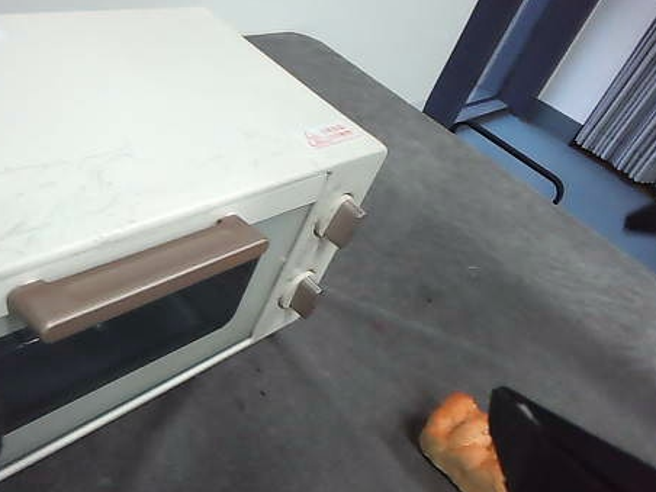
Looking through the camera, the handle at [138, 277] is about 11.9 inches away.
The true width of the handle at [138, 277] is 1.0 inches.
